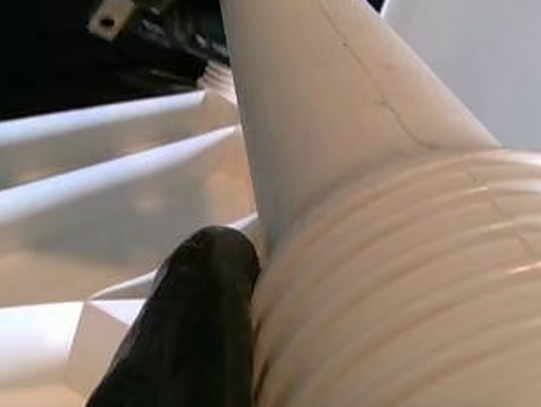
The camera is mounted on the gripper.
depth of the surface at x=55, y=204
310 millimeters.
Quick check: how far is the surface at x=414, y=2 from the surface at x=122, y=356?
581 millimeters.
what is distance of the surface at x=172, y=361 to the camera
62 millimeters.
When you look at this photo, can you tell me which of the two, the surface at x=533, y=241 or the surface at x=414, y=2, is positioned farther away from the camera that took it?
The surface at x=414, y=2.
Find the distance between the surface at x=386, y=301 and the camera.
62 millimeters.
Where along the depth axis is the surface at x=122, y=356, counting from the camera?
67 millimeters.
